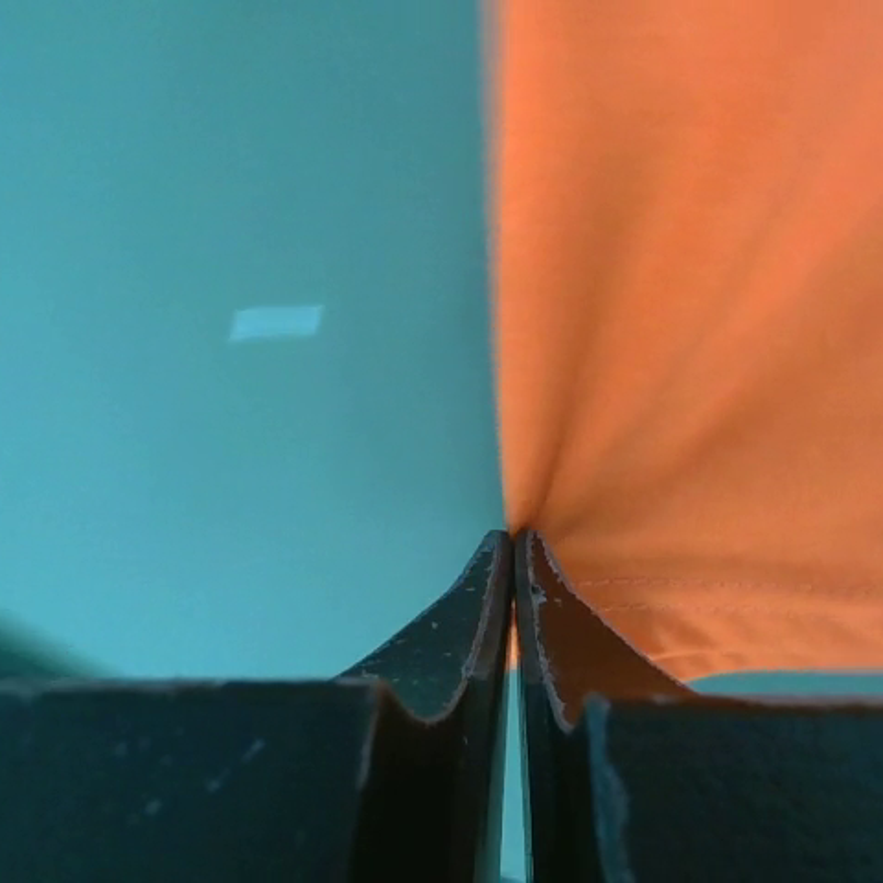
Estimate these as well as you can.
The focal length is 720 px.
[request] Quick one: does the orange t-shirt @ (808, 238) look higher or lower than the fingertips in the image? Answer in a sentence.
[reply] In the image, the orange t-shirt @ (808, 238) appears higher than the fingertips.
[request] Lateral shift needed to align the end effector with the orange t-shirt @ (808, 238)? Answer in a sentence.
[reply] I'd say 5.3 cm right.
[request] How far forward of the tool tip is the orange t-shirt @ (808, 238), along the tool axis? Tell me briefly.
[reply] Close to 3.0 cm.
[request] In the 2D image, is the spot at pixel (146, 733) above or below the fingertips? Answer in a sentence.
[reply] In the 2D image, the spot at pixel (146, 733) is below the fingertips.
